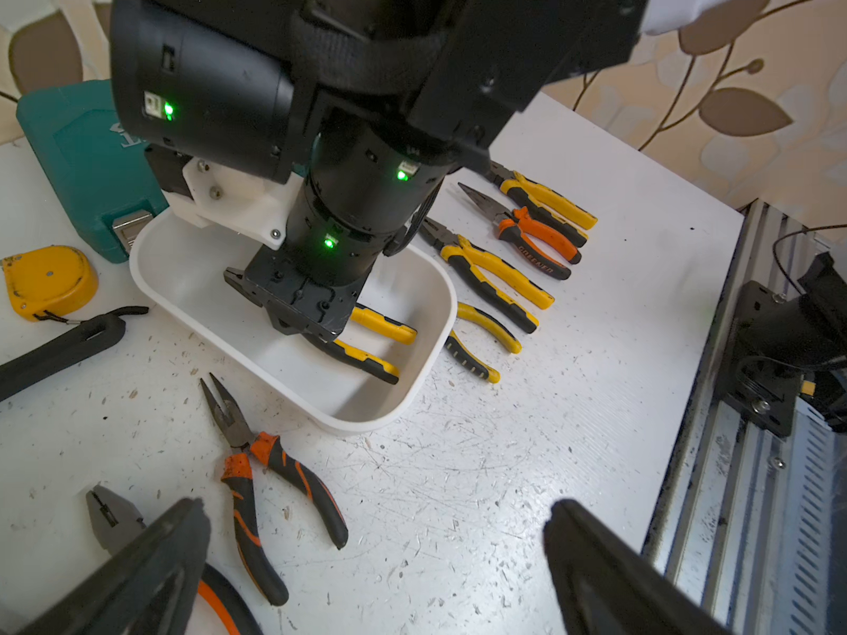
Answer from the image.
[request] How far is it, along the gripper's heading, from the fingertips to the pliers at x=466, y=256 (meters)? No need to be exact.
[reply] 0.31 meters
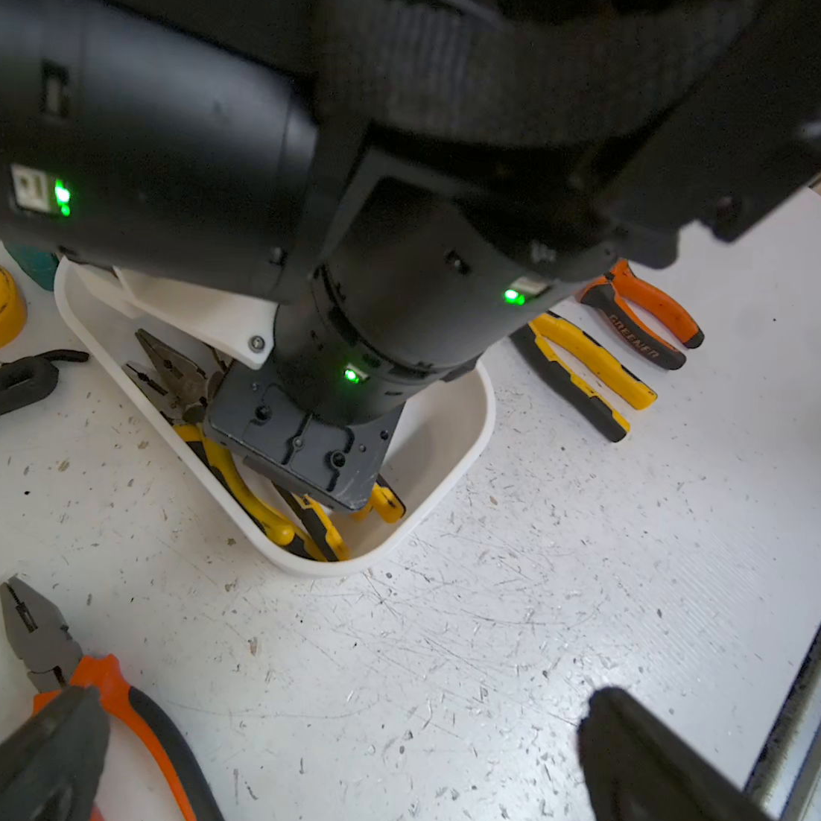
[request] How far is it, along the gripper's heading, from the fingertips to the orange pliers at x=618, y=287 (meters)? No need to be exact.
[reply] 0.35 meters
